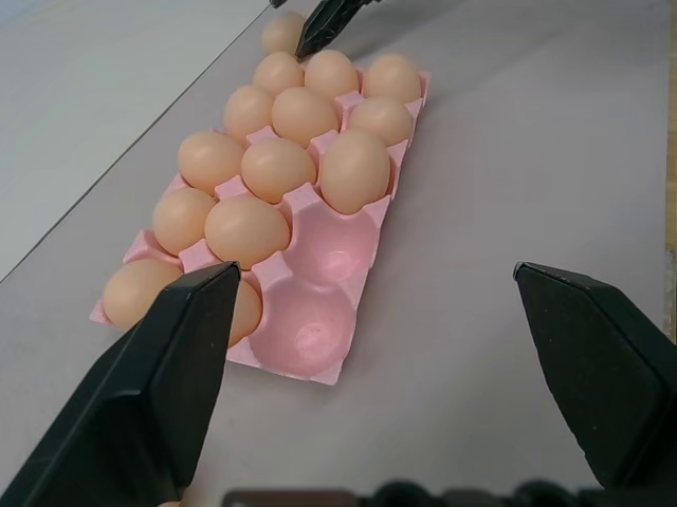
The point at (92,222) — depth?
29.5 centimeters.
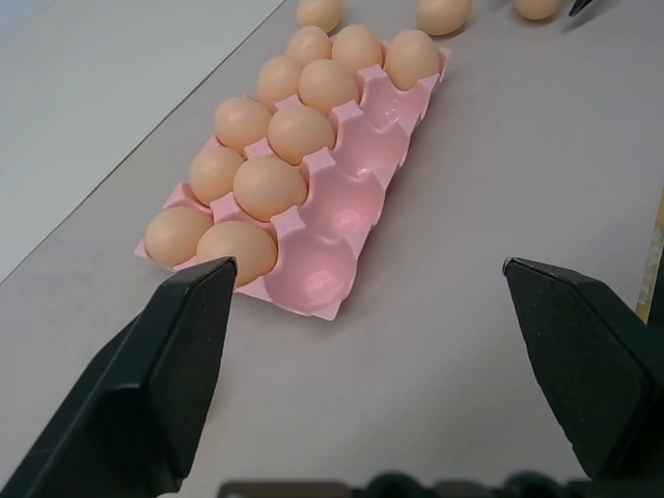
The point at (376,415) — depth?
19.1 centimeters.
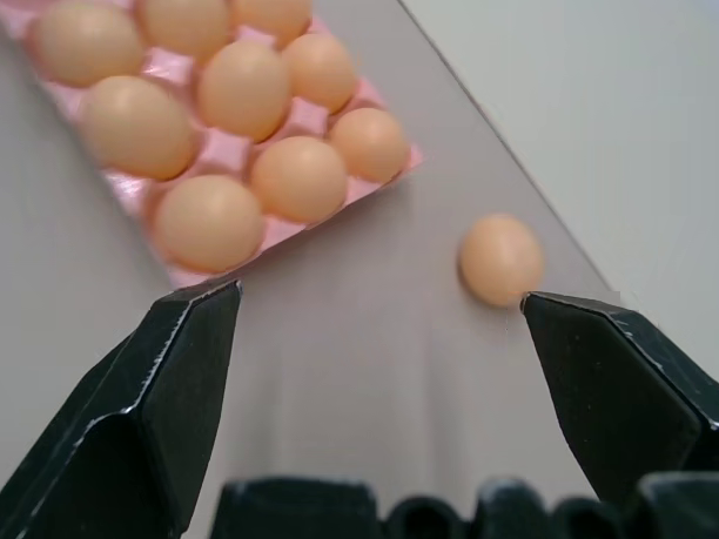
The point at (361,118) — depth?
22.9 centimeters.
